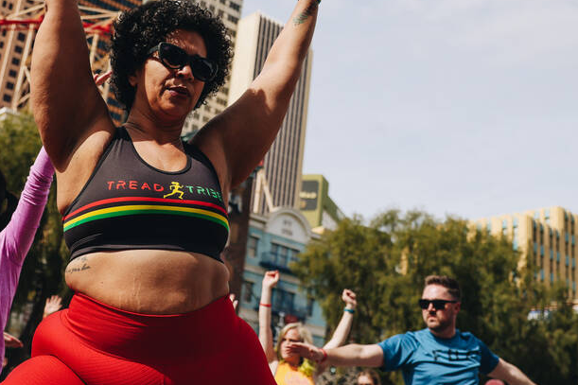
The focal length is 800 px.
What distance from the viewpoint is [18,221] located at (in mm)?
3450

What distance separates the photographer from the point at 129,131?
7.48 ft

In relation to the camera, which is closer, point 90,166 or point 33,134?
point 90,166

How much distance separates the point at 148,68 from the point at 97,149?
34 cm

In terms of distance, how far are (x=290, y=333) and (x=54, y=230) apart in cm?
2207

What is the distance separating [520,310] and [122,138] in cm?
3448

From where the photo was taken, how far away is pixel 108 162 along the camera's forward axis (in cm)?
213

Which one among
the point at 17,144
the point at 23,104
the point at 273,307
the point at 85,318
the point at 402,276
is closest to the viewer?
the point at 85,318

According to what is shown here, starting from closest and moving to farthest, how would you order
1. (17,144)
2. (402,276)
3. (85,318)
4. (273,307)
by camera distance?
(85,318)
(17,144)
(402,276)
(273,307)

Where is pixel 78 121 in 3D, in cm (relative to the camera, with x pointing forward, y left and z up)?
(220, 58, 20)

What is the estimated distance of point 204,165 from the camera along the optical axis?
2246 millimetres

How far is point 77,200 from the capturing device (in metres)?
2.13

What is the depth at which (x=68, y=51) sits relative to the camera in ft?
7.05

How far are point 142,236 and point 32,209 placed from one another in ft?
5.01

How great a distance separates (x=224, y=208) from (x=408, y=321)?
104 ft

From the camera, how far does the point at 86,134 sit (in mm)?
2206

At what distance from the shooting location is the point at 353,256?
35721mm

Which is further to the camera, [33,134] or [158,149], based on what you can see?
[33,134]

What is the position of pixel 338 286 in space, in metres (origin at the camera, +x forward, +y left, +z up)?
(36.10, -2.19, -4.20)

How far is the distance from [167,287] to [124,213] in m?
0.22

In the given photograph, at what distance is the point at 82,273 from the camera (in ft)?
6.67

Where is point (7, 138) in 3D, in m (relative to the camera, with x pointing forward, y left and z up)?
(28.80, 10.29, 1.97)

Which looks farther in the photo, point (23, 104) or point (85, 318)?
point (23, 104)
